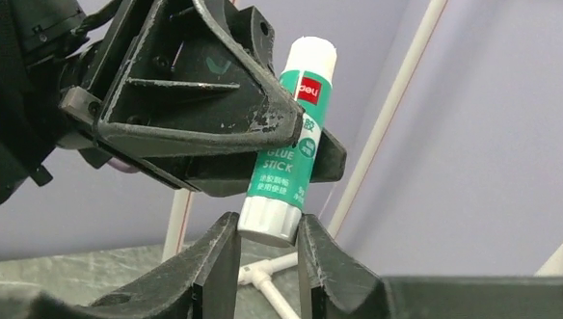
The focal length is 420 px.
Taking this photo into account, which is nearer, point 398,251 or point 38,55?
point 38,55

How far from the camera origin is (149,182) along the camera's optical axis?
0.770 meters

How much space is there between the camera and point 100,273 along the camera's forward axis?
715 mm

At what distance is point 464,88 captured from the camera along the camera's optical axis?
71.6 centimetres

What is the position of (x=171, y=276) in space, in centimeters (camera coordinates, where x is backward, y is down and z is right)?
(-8.9, 2.5, -2.4)

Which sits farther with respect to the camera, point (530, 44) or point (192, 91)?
point (530, 44)

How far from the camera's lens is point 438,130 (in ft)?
2.498

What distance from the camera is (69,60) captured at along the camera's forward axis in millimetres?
234

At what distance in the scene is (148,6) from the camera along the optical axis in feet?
0.652

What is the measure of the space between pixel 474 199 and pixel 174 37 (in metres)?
0.640

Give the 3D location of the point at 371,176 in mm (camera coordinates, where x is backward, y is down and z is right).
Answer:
(-908, 38, 196)

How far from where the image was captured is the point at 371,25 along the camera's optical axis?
806mm

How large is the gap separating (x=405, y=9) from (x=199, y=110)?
2.522 feet

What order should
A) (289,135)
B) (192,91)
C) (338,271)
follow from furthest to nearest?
(192,91), (289,135), (338,271)

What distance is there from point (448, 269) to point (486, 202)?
0.469ft

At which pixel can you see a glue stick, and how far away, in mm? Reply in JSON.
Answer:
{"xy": [281, 176], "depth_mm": 133}

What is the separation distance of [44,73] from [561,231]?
647mm

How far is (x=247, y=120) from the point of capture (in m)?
0.143
